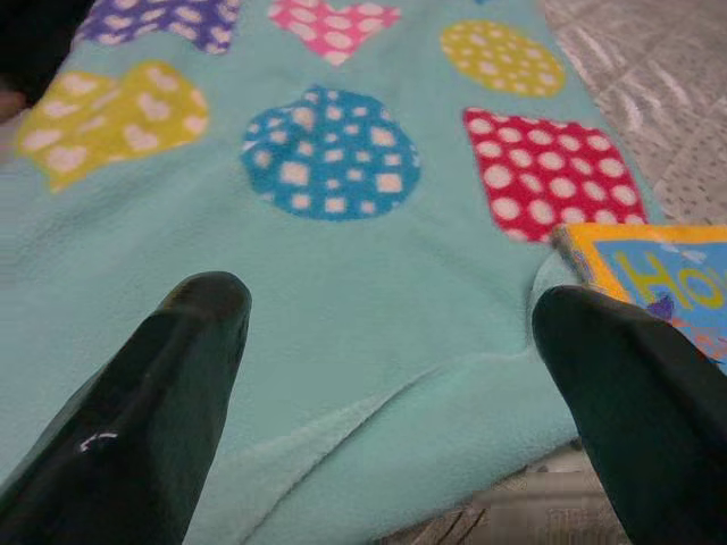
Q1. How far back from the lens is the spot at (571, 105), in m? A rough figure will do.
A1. About 0.44 m

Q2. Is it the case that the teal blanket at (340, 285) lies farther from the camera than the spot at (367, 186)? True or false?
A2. False

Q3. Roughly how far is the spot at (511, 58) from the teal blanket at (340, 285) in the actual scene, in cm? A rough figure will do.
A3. About 35 cm

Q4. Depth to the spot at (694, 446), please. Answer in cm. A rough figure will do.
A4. About 6 cm

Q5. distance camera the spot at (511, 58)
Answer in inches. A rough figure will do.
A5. About 19 in

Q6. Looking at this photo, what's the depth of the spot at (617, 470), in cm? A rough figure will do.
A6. About 8 cm

